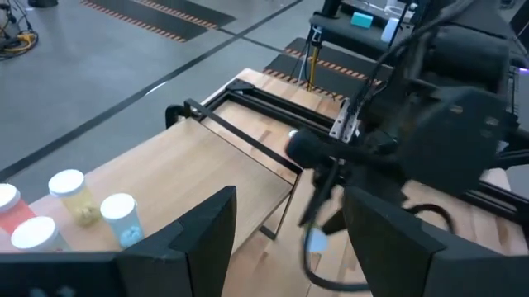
**Compute the x-y correction (end-effector frame, no approach) needed to point the gripper at the round white cap near column 10, row 197.
Options: 26.5 cm to the right; 7.8 cm down | 26.5 cm to the left; 7.8 cm down | 26.5 cm to the right; 7.8 cm up | 26.5 cm to the left; 7.8 cm up**
26.5 cm to the left; 7.8 cm down

**Which way is the yellow medicine bottle, left or right of the gripper jaws?
Options: left | right**
left

**The yellow medicine bottle: still ahead of the fingertips after they advance 6.8 cm in the direction they face?
Options: No | Yes**
Yes

**In the approach direction, what's the distance between the fingertips and the round white cap near column 10, row 197?
Options: 6.4 cm | 3.0 cm | 13.4 cm**
13.4 cm

